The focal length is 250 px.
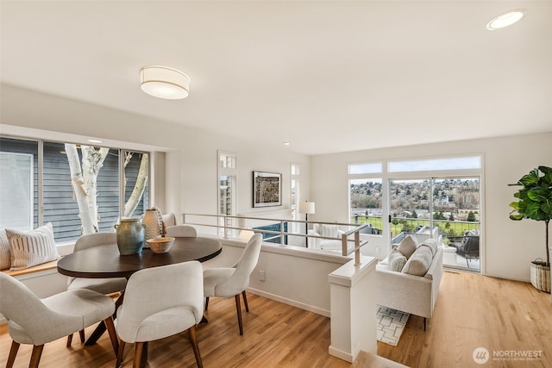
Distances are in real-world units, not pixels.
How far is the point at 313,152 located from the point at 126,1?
5.66m

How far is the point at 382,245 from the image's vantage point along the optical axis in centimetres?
605

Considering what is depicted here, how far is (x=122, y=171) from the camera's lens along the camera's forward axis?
386 centimetres

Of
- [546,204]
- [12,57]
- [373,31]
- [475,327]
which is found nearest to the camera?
[373,31]

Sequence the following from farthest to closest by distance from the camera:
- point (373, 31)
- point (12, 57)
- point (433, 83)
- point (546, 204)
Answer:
point (546, 204)
point (433, 83)
point (12, 57)
point (373, 31)

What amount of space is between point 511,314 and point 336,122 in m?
3.45

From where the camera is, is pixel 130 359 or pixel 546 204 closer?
pixel 130 359

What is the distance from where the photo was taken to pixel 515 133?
4.43 metres

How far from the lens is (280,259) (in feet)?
9.57

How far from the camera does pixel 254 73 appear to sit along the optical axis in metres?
2.24

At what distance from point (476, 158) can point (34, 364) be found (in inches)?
264

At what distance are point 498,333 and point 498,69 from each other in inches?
111

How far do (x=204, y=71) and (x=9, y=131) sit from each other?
2.39m

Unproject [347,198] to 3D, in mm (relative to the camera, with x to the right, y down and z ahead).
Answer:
(1883, 388, 6586)

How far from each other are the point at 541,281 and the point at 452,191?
196 centimetres

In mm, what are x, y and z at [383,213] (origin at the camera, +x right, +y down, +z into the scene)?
(2623, 716, 6078)

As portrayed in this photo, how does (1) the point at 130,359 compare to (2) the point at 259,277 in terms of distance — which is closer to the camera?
(1) the point at 130,359

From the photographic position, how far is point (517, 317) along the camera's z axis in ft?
10.4

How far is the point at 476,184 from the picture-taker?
198 inches

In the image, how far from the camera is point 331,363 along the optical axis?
1916mm

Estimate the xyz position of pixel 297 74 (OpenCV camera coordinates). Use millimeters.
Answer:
(192, -995, 2260)

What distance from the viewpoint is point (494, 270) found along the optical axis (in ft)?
15.6

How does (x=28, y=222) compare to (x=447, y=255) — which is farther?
(x=447, y=255)
